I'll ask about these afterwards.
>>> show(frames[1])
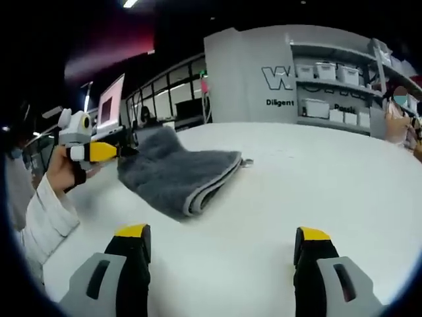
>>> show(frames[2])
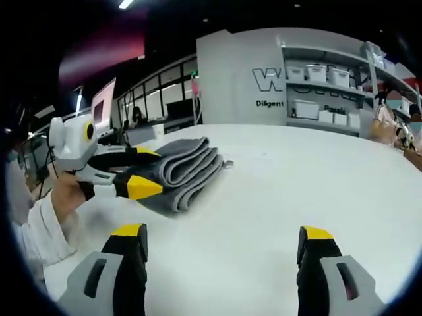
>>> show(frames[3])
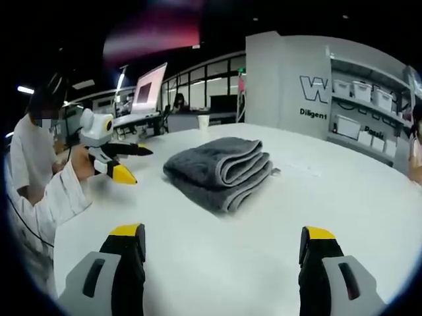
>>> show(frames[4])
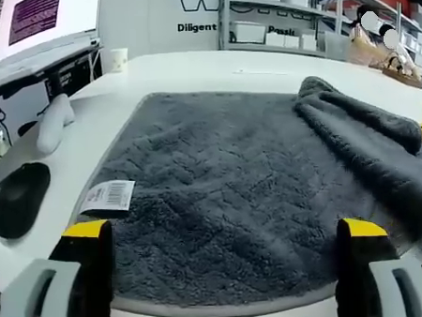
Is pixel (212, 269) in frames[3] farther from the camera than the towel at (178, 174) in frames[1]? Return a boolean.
false

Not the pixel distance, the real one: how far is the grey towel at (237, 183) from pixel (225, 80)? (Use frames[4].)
0.354 m

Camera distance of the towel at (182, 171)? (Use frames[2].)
0.224 m

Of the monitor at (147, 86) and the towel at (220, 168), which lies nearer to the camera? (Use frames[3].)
the towel

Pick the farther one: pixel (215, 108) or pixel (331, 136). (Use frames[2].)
pixel (215, 108)

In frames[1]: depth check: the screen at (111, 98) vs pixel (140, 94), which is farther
pixel (140, 94)

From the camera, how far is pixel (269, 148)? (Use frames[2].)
0.446 m

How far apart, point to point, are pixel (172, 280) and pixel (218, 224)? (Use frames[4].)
0.052 m

